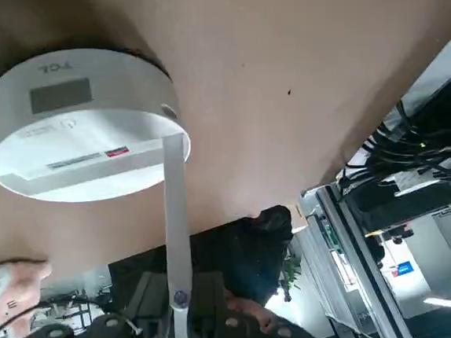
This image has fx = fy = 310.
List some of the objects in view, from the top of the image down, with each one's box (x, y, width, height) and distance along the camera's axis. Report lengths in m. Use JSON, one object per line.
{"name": "black cable bundle", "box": [338, 83, 113, 113], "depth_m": 0.403}
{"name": "blue sign", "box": [393, 261, 21, 16], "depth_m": 4.949}

